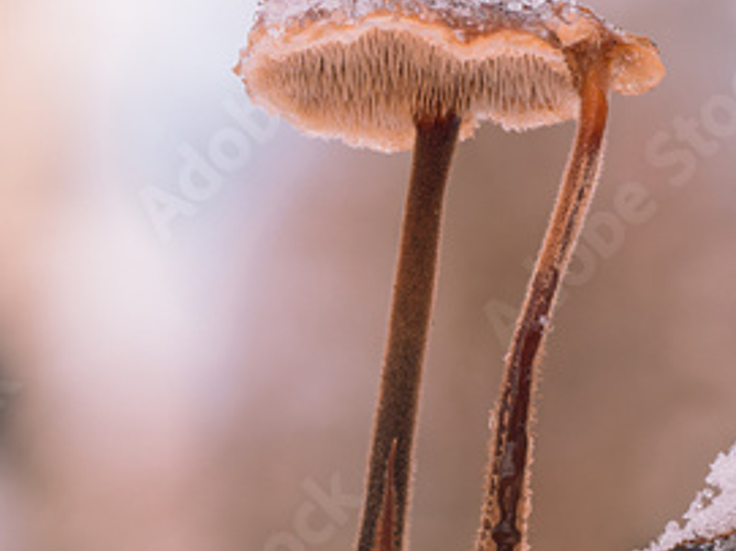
Please tell me the depth of the mushroom cap located at [427, 52] as seen from the camera.
about 3.5 inches
